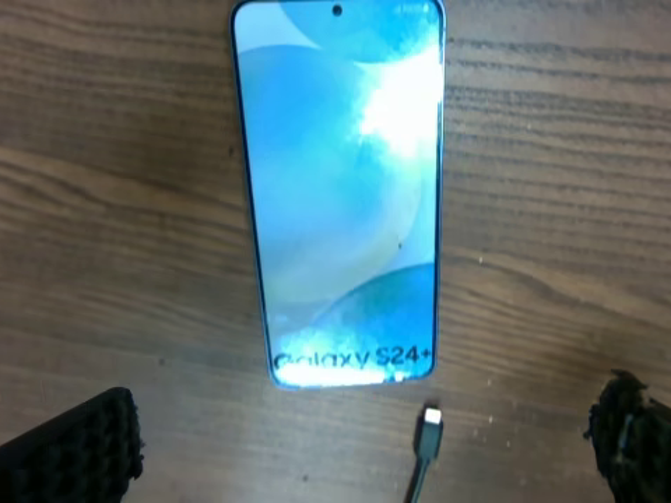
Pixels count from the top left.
The camera sees the spot at x=452, y=94 at a depth of 7in.
Looking at the spot at x=225, y=384 and the spot at x=153, y=59, what sits nearer the lens is the spot at x=153, y=59.
The spot at x=70, y=130 and the spot at x=452, y=94 sit about 6in from each other.
The camera depth at the spot at x=70, y=130 is 7in.
In camera coordinates, the spot at x=477, y=140 has a depth of 7in.
From where the picture was taken, the spot at x=139, y=90 is about 7in away.
